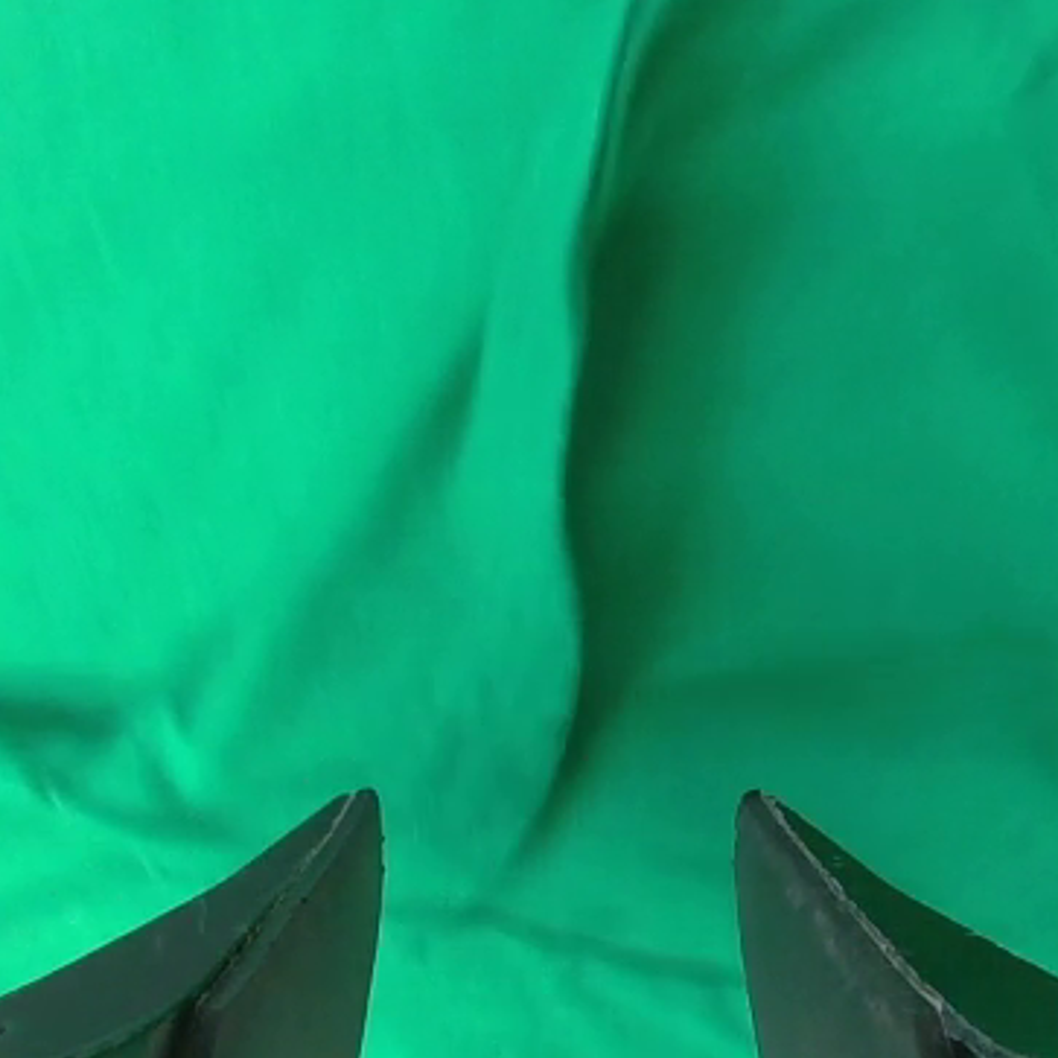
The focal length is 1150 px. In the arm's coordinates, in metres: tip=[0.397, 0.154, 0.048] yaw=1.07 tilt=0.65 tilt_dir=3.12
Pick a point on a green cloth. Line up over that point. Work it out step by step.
Green cloth: pixel (563, 406)
Going straight down, the gripper lands at: (631, 735)
Offset right in the image ≈ -0.009 m
Offset up in the image ≈ 0.051 m
Image right, in the arm's axes = (cos(yaw), sin(yaw)) = (cos(1.07), sin(1.07)) = (0.480, 0.877)
Image up, in the arm's axes = (-sin(yaw), cos(yaw)) = (-0.877, 0.480)
Move = offset right × image right + offset up × image up = -0.009 × (0.480, 0.877) + 0.051 × (-0.877, 0.480) = (-0.049, 0.017) m
Target = tip + move = (0.397, 0.154) + (-0.049, 0.017) = (0.348, 0.171) m
Length of the move = √((-0.049)² + 0.017²) = 0.052 m
Lined up before moving (within 0.02 m)? 0.052 ≥ 0.02, so no
